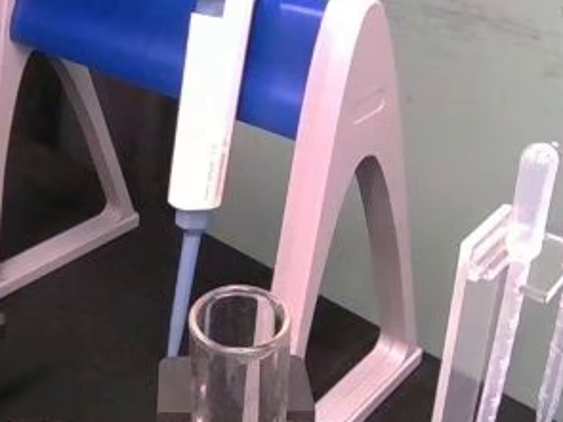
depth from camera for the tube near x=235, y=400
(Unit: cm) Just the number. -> 13.3
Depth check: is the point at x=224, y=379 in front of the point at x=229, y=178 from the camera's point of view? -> Yes.
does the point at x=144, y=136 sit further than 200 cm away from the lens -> No.
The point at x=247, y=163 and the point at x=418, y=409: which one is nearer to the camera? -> point at x=418, y=409
